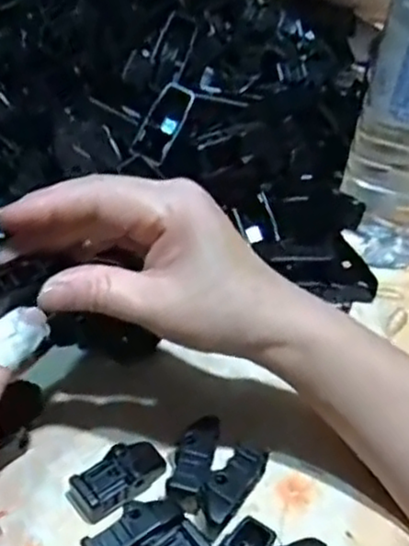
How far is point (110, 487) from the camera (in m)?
0.34
